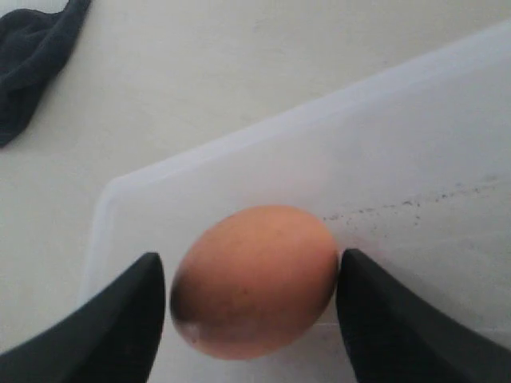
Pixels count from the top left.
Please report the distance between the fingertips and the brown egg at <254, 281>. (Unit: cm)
Approx. 2.0 cm

